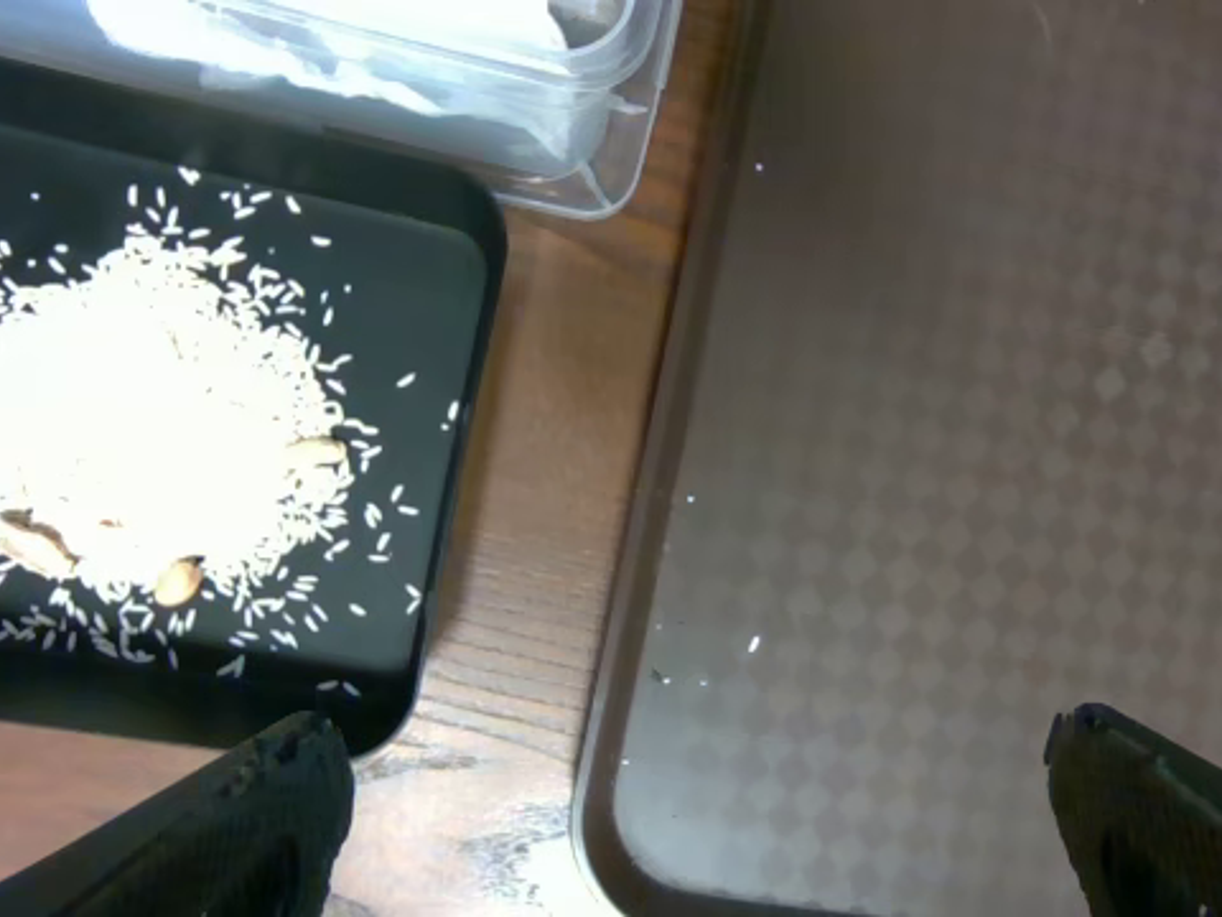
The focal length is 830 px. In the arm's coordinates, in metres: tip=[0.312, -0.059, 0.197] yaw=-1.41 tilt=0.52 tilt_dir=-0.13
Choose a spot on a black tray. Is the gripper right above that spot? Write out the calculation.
Black tray: at (34, 131)
Where the gripper would land: (595, 576)
Gap right in the image ≈ -0.187 m
Gap up in the image ≈ 0.147 m
Image right, in the arm's axes = (cos(yaw), sin(yaw)) = (cos(-1.41), sin(-1.41)) = (0.160, -0.987)
Image up, in the arm's axes = (-sin(yaw), cos(yaw)) = (0.987, 0.160)
Move = gap right · image right + gap up · image up = -0.187 · (0.160, -0.987) + 0.147 · (0.987, 0.160) = (0.115, 0.208) m
New position = tip + move = (0.312, -0.059) + (0.115, 0.208) = (0.427, 0.149) m
Length of the move = √(0.115² + 0.208²) = 0.238 m
Lined up (within 0.02 m)? 0.238 ≥ 0.02, so no
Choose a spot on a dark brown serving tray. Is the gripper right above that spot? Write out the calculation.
Dark brown serving tray: at (961, 538)
Where the gripper would land: (595, 576)
Gap right in the image ≈ 0.139 m
Gap up in the image ≈ 0.014 m
Image right, in the arm's axes = (cos(yaw), sin(yaw)) = (cos(-1.41), sin(-1.41)) = (0.160, -0.987)
Image up, in the arm's axes = (-sin(yaw), cos(yaw)) = (0.987, 0.160)
Move = gap right · image right + gap up · image up = 0.139 · (0.160, -0.987) + 0.014 · (0.987, 0.160) = (0.036, -0.135) m
New position = tip + move = (0.312, -0.059) + (0.036, -0.135) = (0.348, -0.194) m
Length of the move = √(0.036² + (-0.135)²) = 0.140 m
Lined up (within 0.02 m)? 0.140 ≥ 0.02, so no
